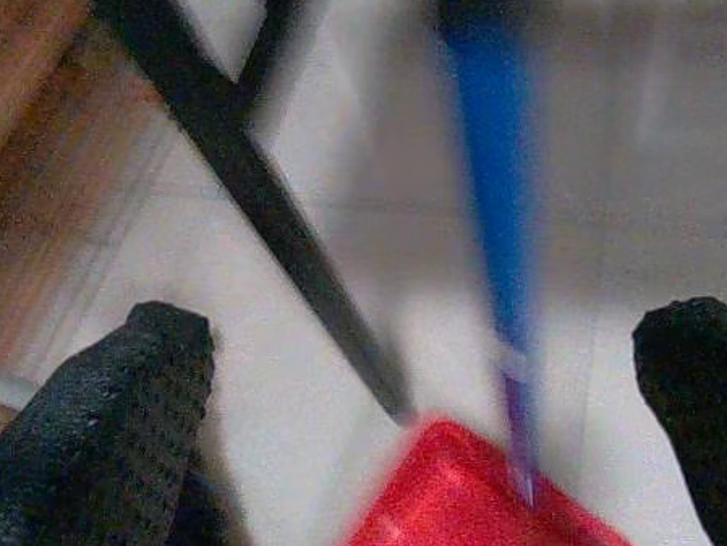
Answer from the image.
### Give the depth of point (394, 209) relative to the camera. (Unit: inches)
It's roughly 33.2 in from the lens.

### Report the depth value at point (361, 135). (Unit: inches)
I'd say 35.9 in.

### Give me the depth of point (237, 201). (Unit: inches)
Maybe 14.8 in.

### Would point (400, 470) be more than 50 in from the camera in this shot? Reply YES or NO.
NO

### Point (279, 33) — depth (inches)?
Roughly 14.3 in.

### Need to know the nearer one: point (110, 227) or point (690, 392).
Point (690, 392), I think.

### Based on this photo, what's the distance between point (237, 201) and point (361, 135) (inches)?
22.1 in

